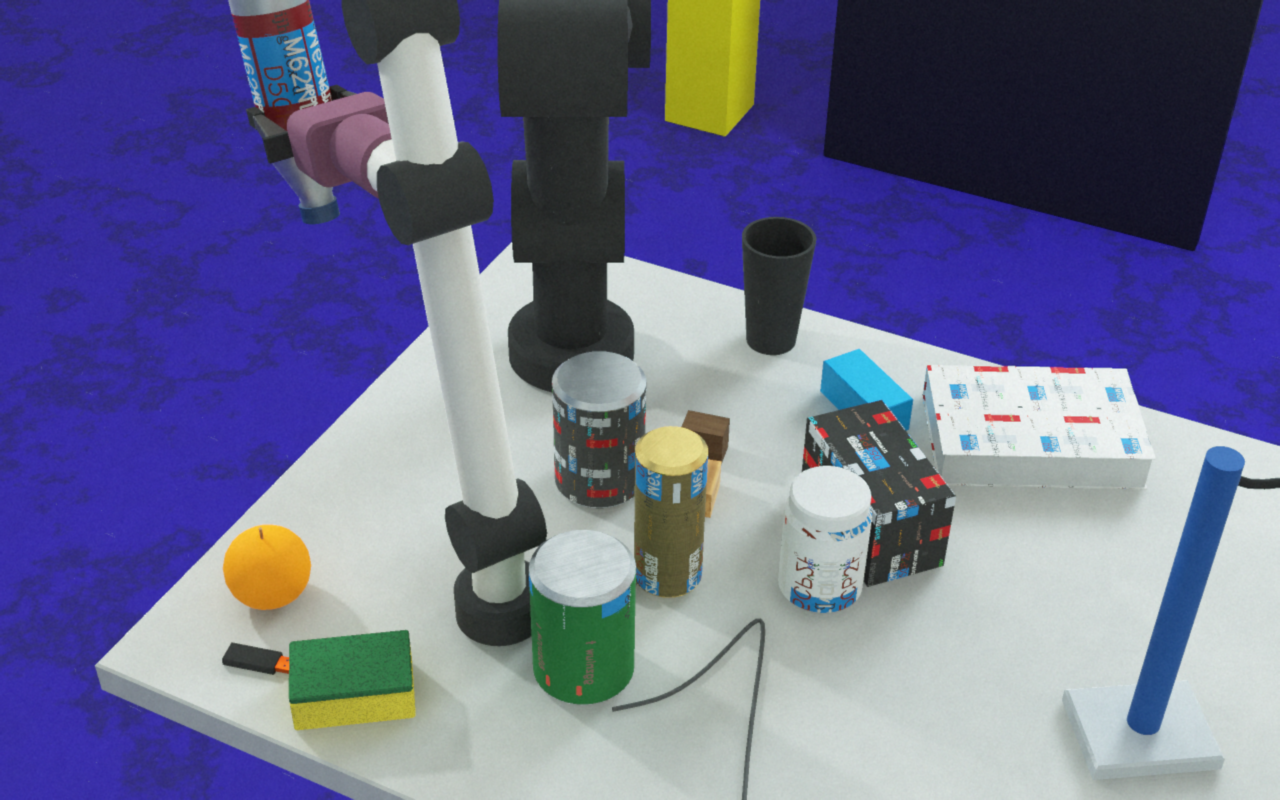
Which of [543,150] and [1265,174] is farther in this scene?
[1265,174]

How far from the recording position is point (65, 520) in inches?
95.05

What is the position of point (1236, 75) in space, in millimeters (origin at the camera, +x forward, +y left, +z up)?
(2755, -974, 530)

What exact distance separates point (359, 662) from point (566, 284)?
39.4cm

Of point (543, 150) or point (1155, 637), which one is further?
point (543, 150)

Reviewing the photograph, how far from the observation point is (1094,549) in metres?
1.338

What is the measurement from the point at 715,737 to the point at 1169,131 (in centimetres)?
200.0

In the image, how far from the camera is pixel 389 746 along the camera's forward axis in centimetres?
117.8

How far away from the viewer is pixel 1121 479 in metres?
1.389

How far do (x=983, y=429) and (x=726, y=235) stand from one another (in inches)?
64.43

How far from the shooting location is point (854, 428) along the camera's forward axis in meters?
1.332

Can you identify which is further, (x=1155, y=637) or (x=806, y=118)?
(x=806, y=118)

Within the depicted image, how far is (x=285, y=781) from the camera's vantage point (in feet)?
6.772

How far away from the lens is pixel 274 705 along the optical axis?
3.954ft

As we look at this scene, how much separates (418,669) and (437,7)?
0.483 m

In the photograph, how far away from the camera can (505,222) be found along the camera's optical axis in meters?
3.021

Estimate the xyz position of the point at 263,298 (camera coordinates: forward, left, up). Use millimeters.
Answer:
(2835, 633, 171)
